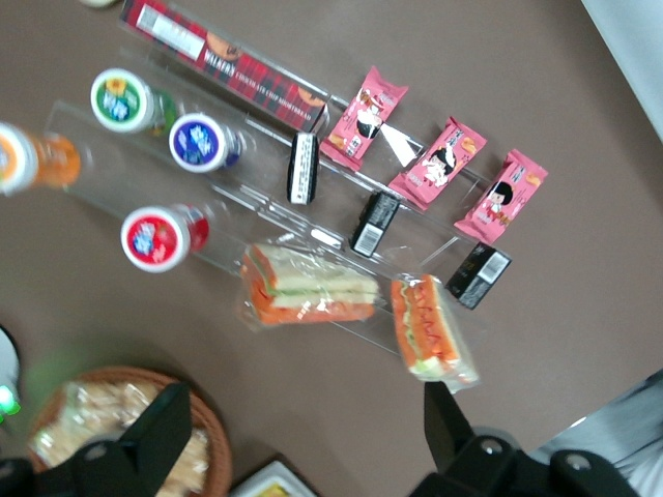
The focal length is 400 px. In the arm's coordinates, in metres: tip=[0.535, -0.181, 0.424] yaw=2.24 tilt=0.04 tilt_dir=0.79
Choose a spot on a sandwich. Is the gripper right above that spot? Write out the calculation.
Sandwich: at (295, 287)
Where the gripper would land: (326, 255)
Error right in the image ≈ -0.024 m
Error up in the image ≈ -0.010 m
Image right, in the arm's axes = (cos(yaw), sin(yaw)) = (cos(2.24), sin(2.24)) = (-0.620, 0.784)
Image up, in the arm's axes = (-sin(yaw), cos(yaw)) = (-0.784, -0.620)
Move = error right × image right + error up × image up = -0.024 × (-0.620, 0.784) + (-0.010) × (-0.784, -0.620) = (0.023, -0.013) m
New position = tip + move = (0.535, -0.181) + (0.023, -0.013) = (0.558, -0.194) m
Distance to move = √(0.023² + (-0.013)²) = 0.026 m
Lined up (within 0.02 m)? 0.026 ≥ 0.02, so no
